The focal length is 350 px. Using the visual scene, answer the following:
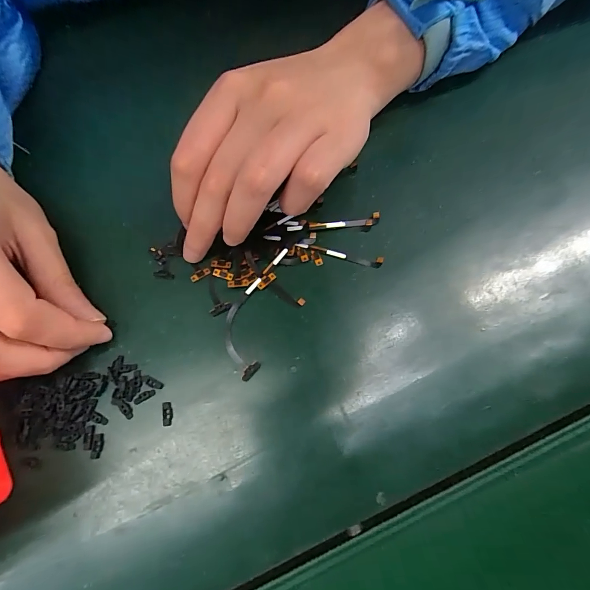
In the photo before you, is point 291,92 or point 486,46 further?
point 486,46

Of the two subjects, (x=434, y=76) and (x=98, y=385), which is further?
(x=434, y=76)

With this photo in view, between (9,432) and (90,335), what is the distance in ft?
0.194

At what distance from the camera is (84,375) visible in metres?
0.173

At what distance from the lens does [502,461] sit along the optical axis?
15.7 cm

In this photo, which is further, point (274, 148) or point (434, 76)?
point (434, 76)

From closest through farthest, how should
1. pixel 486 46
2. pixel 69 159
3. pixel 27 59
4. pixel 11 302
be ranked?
pixel 11 302 → pixel 486 46 → pixel 27 59 → pixel 69 159

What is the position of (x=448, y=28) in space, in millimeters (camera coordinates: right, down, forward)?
(82, -142, 185)

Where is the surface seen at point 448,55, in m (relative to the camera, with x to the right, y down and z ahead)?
(0.086, -0.134, 0.194)

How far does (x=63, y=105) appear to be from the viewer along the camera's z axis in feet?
0.865

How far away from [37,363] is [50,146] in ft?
0.632

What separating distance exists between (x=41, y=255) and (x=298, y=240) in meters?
0.128

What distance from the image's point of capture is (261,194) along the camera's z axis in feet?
0.478

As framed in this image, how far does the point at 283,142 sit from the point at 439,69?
0.122m

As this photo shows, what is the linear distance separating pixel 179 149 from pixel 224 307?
7.7 centimetres

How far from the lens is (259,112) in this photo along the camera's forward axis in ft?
0.485

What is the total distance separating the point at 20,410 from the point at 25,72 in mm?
221

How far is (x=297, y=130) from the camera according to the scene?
150mm

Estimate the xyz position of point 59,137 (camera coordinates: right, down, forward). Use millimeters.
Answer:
(-179, -120, 265)

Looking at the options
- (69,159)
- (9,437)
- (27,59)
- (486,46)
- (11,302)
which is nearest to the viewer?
(11,302)

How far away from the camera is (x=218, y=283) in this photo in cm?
18.5

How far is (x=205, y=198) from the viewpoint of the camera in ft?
0.536

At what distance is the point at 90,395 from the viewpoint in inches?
6.67
